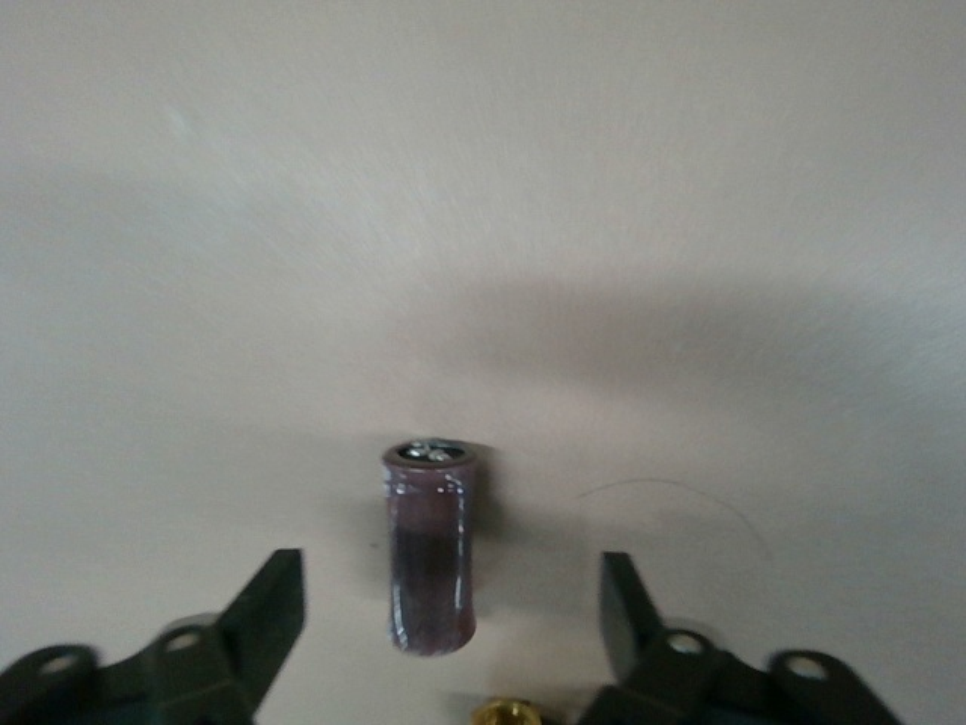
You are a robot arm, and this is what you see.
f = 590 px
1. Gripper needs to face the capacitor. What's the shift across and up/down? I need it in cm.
Shift it 0.6 centimeters left and 0.8 centimeters up.
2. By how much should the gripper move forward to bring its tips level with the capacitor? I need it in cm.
Around 1.2 centimeters forward.
